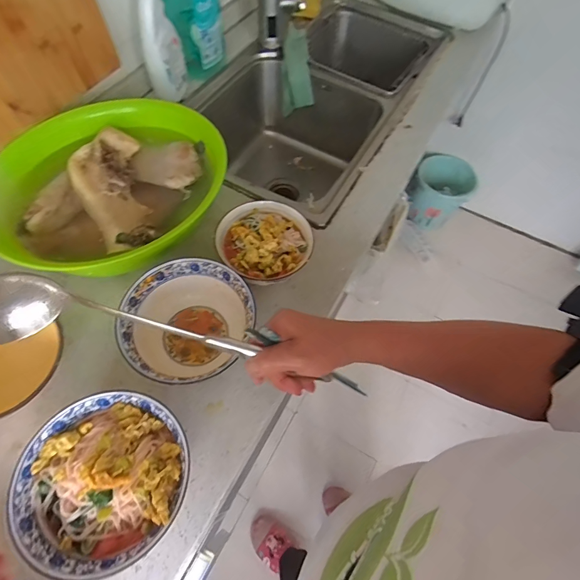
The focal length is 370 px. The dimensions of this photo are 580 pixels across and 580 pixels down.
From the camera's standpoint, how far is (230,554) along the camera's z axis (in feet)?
3.406

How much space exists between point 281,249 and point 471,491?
0.394 meters

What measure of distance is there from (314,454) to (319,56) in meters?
1.206

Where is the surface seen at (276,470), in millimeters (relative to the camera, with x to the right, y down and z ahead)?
(-42, 565, 1150)

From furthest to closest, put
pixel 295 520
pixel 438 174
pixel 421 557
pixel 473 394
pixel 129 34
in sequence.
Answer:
pixel 438 174, pixel 295 520, pixel 129 34, pixel 473 394, pixel 421 557

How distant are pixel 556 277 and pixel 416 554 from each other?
62.88 inches

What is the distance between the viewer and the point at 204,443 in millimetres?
481

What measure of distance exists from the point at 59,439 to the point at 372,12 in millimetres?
1166

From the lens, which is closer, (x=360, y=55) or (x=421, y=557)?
(x=421, y=557)

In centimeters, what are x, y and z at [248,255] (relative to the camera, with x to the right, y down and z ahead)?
(-6.1, -5.0, 54.1)

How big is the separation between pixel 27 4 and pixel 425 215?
1.378 meters

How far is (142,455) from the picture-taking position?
1.300 ft

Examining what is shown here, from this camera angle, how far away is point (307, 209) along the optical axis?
26.42 inches

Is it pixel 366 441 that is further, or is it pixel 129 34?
pixel 366 441

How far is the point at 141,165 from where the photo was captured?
2.001 ft

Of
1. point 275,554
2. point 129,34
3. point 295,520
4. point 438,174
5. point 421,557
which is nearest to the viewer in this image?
point 421,557

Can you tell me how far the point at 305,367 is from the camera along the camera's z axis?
34.0cm

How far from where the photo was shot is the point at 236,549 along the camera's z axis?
1047 mm

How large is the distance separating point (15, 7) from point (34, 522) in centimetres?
64.2

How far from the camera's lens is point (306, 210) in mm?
670

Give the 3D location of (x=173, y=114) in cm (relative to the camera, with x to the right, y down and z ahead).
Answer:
(-19.1, -28.7, 60.4)

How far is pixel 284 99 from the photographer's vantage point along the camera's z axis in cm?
92.8

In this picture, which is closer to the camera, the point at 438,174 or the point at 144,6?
the point at 144,6
